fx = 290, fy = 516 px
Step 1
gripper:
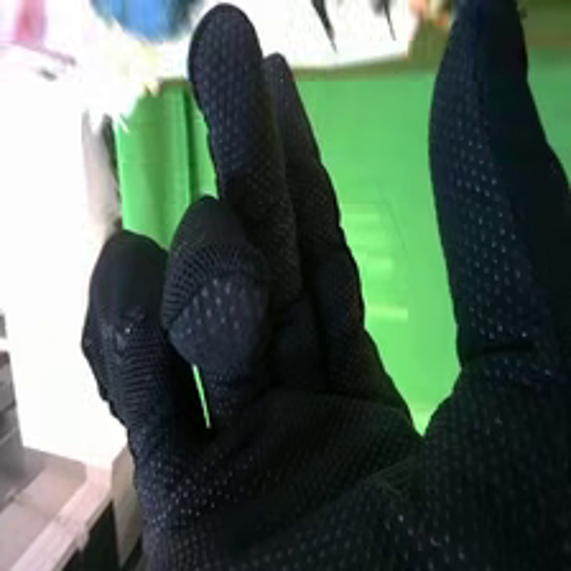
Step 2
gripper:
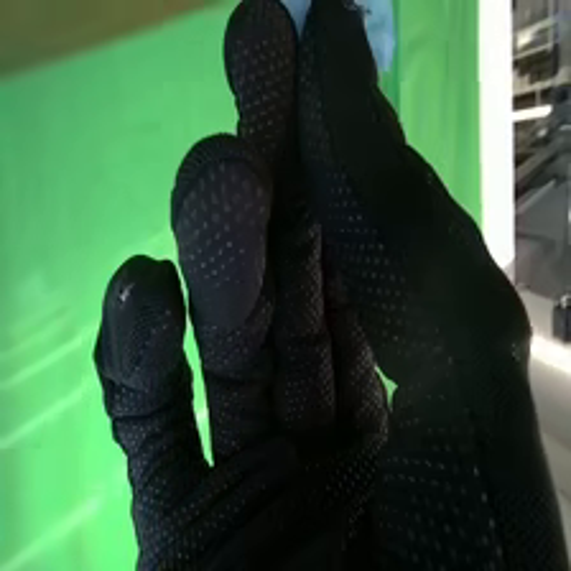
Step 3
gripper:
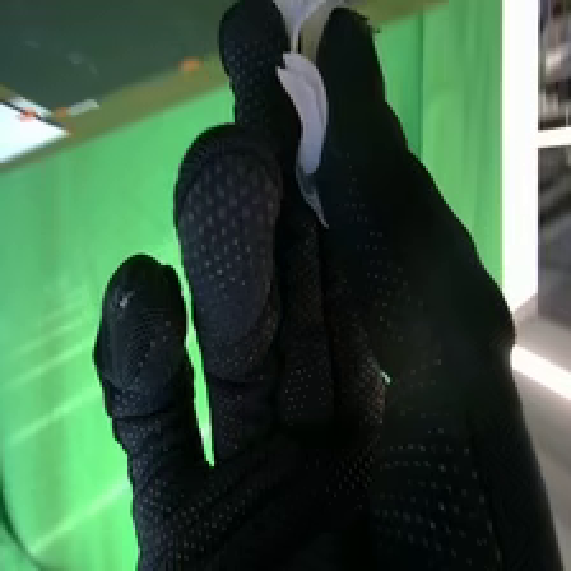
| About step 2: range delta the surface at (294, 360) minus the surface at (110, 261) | -390mm |
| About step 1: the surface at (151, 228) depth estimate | 972mm |
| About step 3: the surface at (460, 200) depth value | 959mm |
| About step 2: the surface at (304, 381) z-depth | 99mm |
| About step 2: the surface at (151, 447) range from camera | 95mm |
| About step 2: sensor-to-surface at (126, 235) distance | 491mm |
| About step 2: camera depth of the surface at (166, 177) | 493mm |
